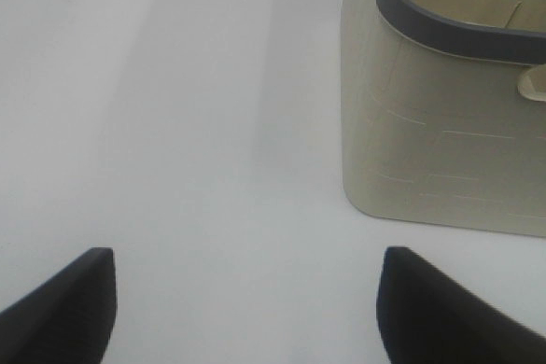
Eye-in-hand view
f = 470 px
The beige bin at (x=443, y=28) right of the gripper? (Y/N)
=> Y.
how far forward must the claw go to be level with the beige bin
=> 6.3 inches.
